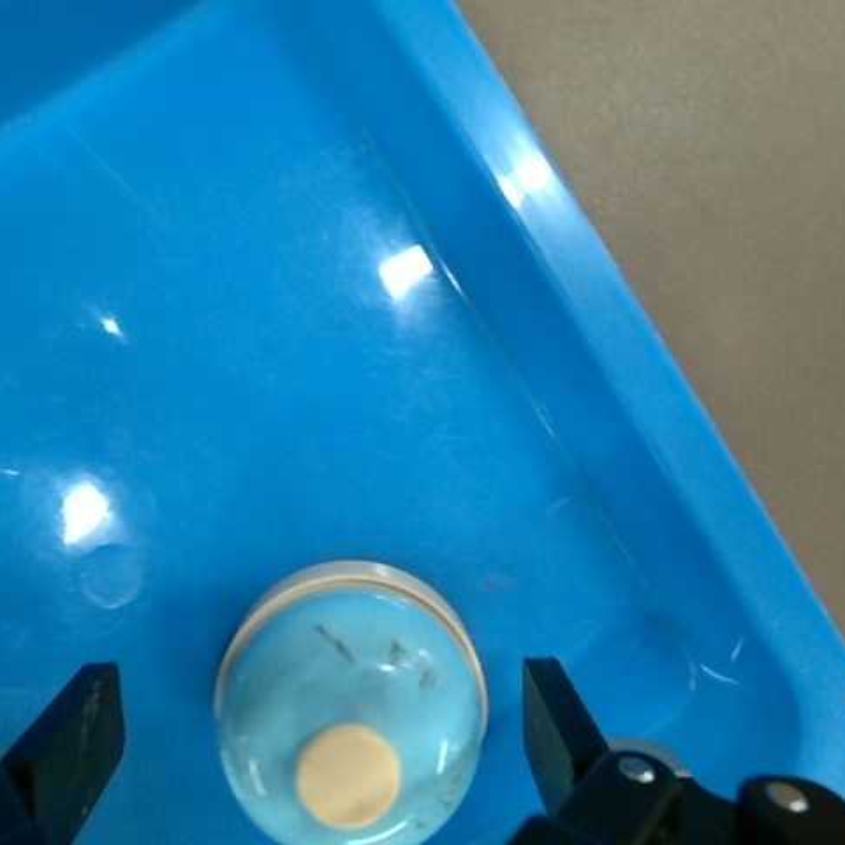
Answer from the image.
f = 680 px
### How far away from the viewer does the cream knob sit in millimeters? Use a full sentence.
Measured from the camera, the cream knob is 137 mm away.

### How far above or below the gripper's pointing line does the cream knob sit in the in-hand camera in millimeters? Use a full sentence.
In the tool frame, the up-or-down offset from the tool line to the cream knob is 8 mm down.

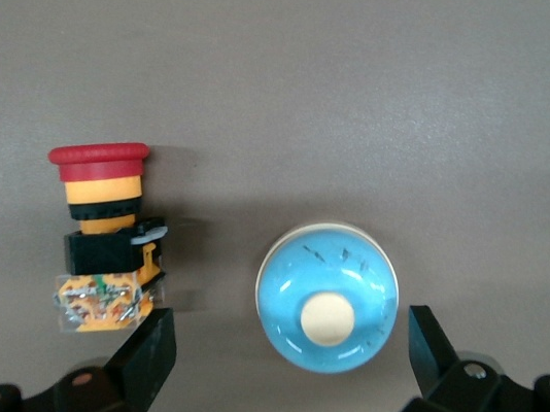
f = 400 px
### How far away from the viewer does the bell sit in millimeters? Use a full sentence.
Measured from the camera, the bell is 151 mm away.

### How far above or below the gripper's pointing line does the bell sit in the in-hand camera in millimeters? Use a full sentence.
In the tool frame, the up-or-down offset from the tool line to the bell is 12 mm up.

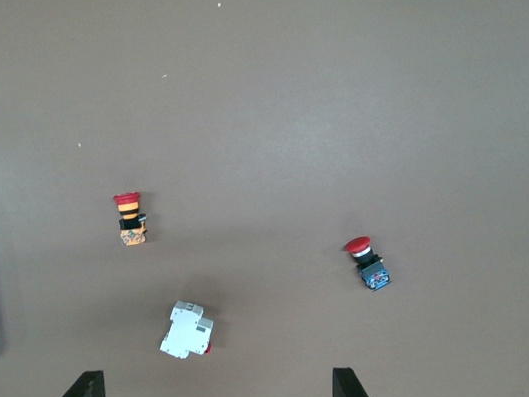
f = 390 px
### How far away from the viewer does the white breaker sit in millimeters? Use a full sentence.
Measured from the camera, the white breaker is 589 mm away.

